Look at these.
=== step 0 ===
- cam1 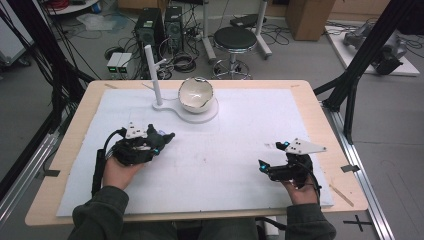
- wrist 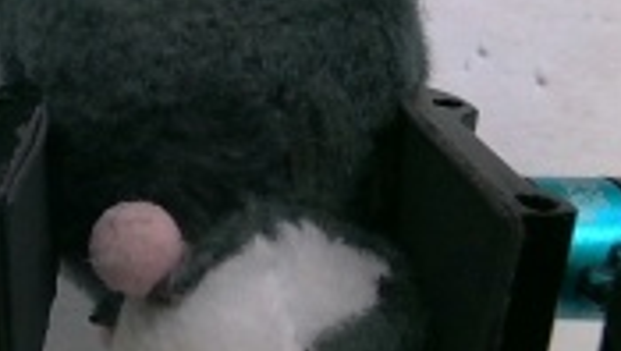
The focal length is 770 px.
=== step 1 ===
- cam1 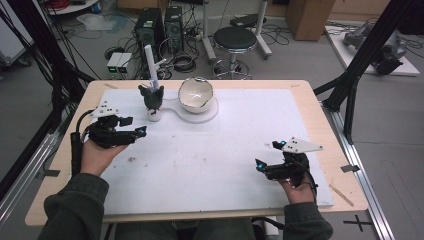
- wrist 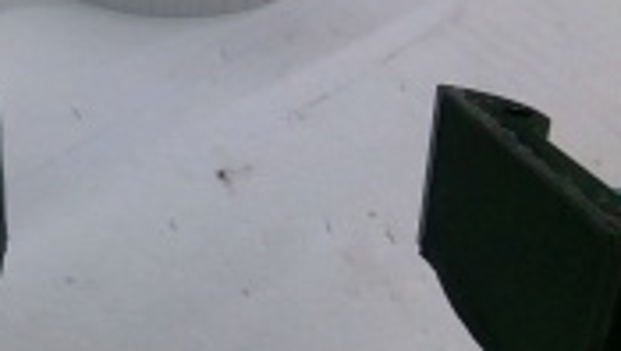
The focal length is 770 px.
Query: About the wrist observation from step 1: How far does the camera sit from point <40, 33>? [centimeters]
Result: 28.3
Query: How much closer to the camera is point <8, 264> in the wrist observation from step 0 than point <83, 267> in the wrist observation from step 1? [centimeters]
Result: 16.5
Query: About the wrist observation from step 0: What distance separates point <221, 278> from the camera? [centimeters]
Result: 7.3
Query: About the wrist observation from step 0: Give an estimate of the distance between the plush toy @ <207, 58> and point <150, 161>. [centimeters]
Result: 1.2
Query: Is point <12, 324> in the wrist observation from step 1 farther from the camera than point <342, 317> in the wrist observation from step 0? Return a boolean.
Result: true
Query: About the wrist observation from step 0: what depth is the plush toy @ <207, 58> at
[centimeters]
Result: 7.6
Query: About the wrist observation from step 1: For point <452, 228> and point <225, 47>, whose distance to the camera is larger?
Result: point <225, 47>
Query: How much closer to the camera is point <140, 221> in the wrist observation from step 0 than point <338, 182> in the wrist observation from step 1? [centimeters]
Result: 20.6
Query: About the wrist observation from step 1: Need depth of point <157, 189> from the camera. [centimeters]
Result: 25.7
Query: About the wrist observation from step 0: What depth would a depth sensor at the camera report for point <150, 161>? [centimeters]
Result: 7.8
